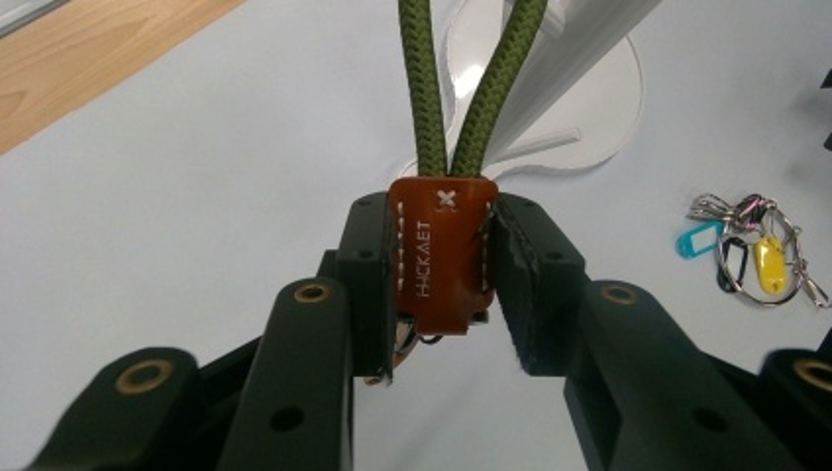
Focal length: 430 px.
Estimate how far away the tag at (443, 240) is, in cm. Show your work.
Real size ≈ 3.5 cm
Opposite edges: (443, 177), (443, 334)
Size in pixels = 334 - 177 = 157 px
Depth = focal length * real size / size in pixels = 430 * 3.5 / 157 = 9.6 cm
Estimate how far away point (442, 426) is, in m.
0.280
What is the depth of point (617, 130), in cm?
33.2
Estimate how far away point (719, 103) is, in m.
0.373
